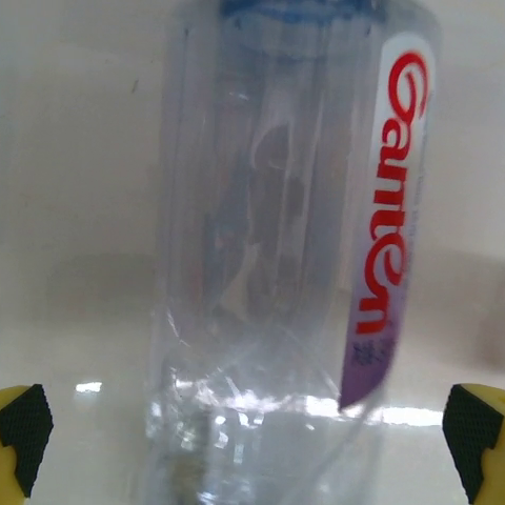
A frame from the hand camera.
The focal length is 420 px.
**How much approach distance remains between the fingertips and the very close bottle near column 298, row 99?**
I'd say 52 mm.

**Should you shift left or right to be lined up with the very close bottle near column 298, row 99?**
Right!

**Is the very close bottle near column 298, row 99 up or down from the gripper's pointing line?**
The gripper should go up.

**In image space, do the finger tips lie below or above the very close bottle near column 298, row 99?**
In the image, the finger tips are below the very close bottle near column 298, row 99.

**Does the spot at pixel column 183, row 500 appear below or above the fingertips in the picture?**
In the picture, the spot at pixel column 183, row 500 is below the fingertips.

